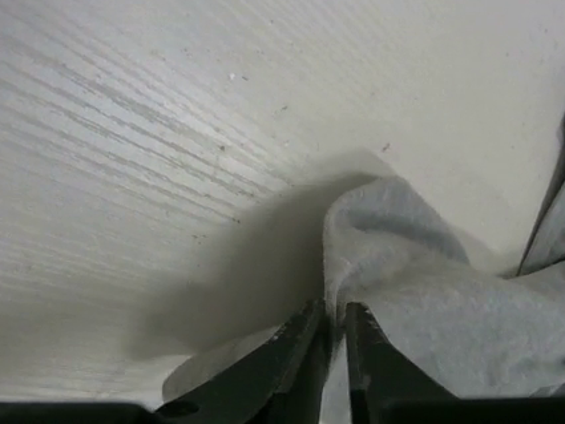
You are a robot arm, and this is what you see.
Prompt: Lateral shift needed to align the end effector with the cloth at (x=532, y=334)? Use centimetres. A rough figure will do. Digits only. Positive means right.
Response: 10

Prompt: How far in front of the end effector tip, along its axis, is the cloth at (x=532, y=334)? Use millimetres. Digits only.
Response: 59

